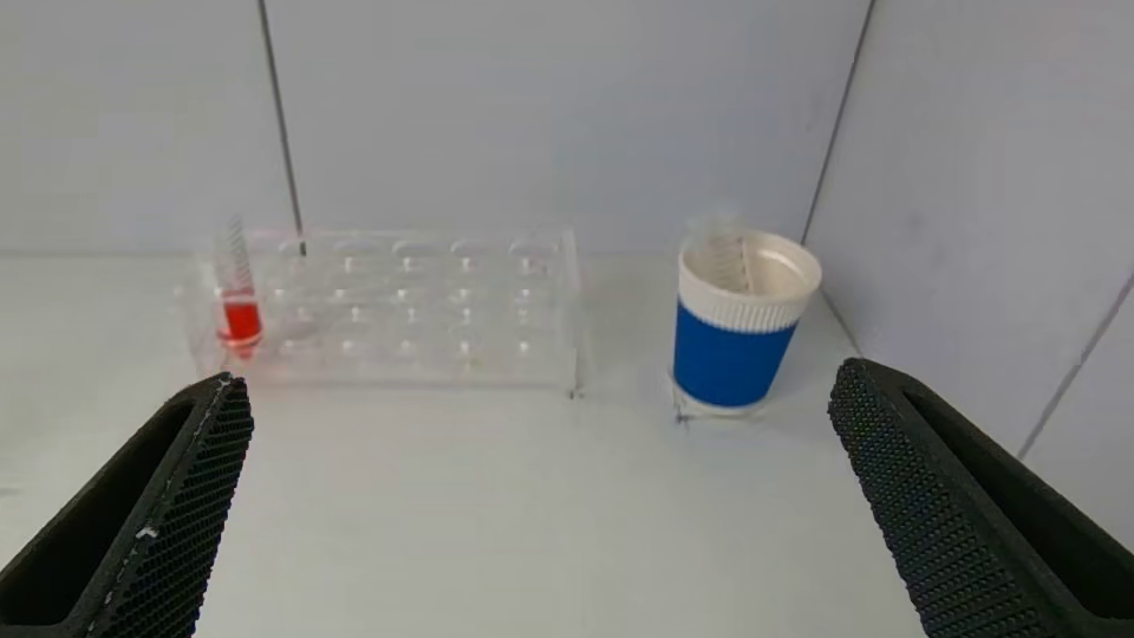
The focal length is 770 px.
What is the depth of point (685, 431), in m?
0.45
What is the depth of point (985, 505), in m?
0.09
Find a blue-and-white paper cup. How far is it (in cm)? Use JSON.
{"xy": [736, 325], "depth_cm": 40.7}
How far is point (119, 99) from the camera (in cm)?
54.2
